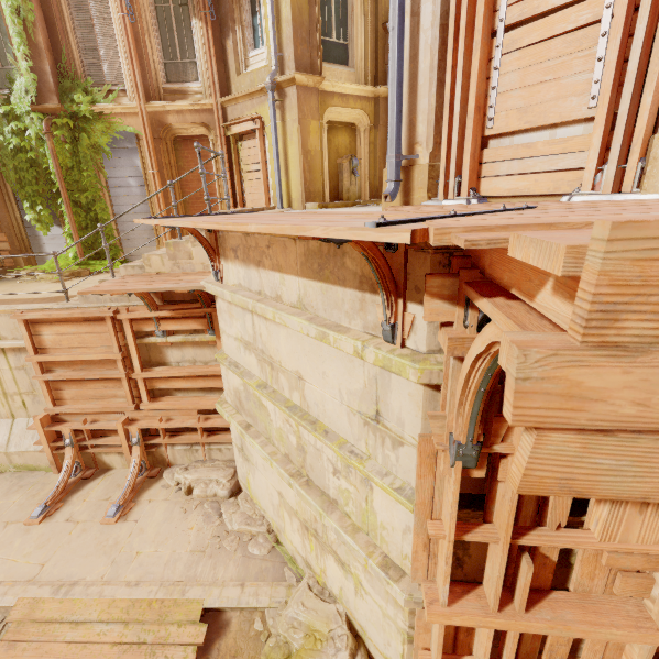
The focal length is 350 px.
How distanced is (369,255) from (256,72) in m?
10.0

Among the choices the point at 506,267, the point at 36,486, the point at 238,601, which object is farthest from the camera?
the point at 36,486

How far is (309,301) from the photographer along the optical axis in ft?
11.6

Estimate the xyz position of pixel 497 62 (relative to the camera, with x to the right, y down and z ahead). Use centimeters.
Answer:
(171, -272, 360)

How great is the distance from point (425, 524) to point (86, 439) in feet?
24.0

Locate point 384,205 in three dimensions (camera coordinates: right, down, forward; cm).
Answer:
(75, -170, 482)

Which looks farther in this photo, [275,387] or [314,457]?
[275,387]

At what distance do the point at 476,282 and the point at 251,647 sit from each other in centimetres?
542

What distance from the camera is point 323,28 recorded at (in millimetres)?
9365

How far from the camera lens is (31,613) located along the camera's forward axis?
15.9ft

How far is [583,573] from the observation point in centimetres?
287

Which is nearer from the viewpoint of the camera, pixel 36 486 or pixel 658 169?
pixel 658 169

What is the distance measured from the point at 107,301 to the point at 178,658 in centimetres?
573

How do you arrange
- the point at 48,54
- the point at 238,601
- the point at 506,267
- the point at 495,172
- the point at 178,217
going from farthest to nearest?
the point at 48,54 → the point at 238,601 → the point at 178,217 → the point at 495,172 → the point at 506,267

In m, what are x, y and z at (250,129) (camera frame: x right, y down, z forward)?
(-2.28, -5.74, 9.95)

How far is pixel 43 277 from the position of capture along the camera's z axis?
9.94 meters

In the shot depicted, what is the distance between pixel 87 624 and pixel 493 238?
22.2 ft

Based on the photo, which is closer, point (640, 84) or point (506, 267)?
point (506, 267)

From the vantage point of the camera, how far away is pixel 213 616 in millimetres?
4950

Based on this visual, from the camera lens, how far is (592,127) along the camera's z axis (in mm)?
3230

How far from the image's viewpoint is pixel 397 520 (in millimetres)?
3181

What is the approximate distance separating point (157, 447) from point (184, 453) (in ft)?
1.88

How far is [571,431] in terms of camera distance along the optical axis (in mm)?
761
